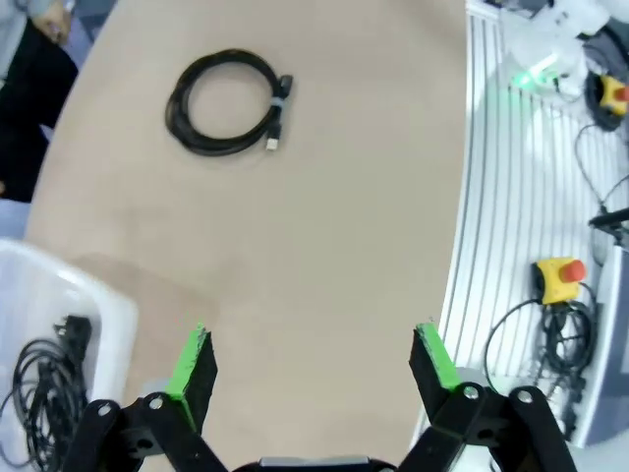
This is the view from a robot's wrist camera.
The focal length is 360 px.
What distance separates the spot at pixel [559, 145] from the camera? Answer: I'd estimate 62.7 centimeters.
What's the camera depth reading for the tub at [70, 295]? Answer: It's 39.4 centimeters away.
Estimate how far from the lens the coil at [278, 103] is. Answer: It's about 42.0 centimeters away.
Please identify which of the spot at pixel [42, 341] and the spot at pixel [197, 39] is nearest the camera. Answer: It looks like the spot at pixel [42, 341] is nearer.
